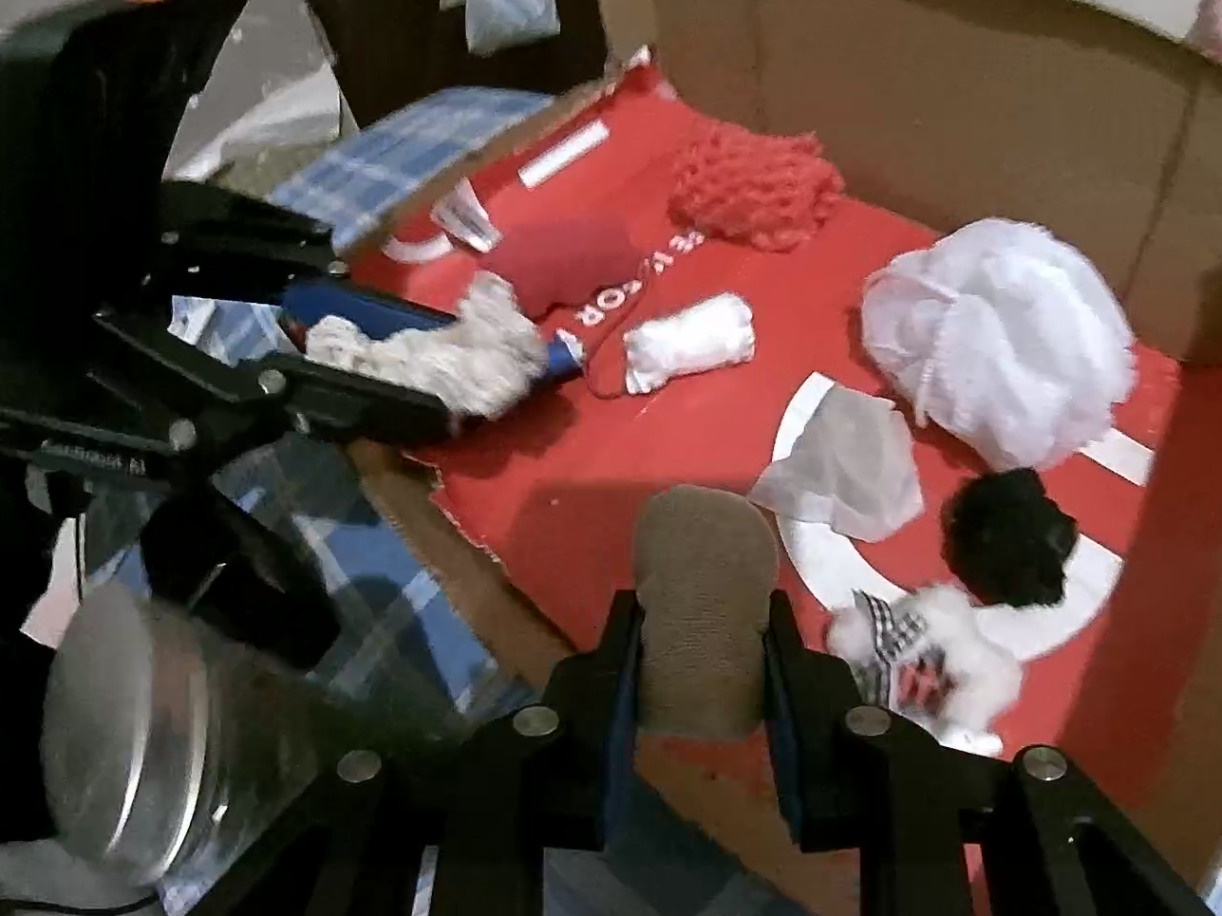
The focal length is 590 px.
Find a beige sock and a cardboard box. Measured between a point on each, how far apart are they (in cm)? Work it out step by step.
Beige sock: pixel (703, 550), depth ≈ 11.4 cm
Cardboard box: pixel (956, 96), depth ≈ 20.2 cm
Difference across the image ≈ 20.9 cm
Depth difference = 20.2 − 11.4 = 8.8 cm
Total distance = √(difference across the image² + depth difference²) = √(20.9² + 8.8²) = 22.7 cm
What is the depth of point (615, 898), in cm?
13.5
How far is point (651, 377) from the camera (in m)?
0.22
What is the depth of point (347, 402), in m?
0.13
